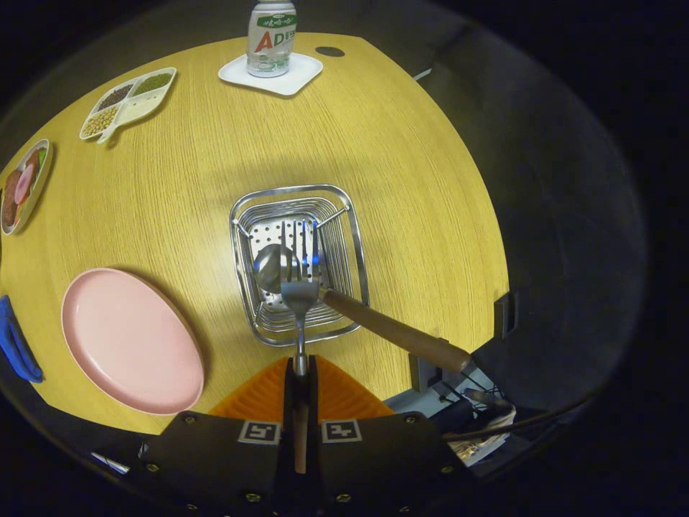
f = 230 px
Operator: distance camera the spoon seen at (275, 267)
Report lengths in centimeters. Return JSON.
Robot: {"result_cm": 18.8}
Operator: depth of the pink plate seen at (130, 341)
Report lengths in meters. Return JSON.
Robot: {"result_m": 0.158}
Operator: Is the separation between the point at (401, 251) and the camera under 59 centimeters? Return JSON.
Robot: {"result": true}
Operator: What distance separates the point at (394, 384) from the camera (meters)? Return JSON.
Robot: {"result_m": 0.267}
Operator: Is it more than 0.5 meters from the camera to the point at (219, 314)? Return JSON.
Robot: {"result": false}
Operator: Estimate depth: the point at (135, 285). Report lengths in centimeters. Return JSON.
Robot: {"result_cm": 15.9}
